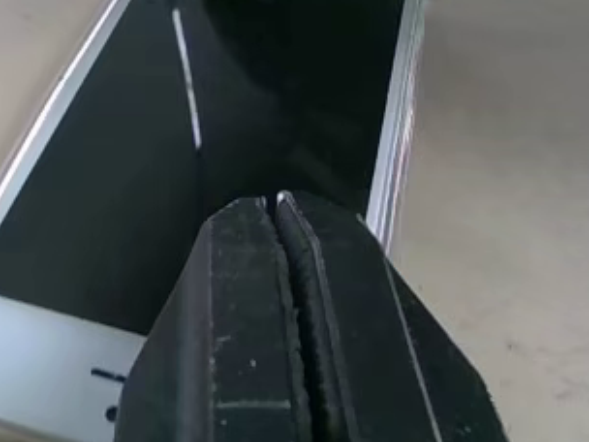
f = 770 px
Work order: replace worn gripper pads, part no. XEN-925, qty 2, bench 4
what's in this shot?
A black two-jaw gripper is over a flat item with a dark glossy face, pale edges and a white end strip, on a beige surface.
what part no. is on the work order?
The part number is XEN-925.
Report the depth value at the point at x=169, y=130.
12.2 cm.
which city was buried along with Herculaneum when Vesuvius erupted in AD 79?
Pompeii
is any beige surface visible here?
Yes, there's beige surface in view.
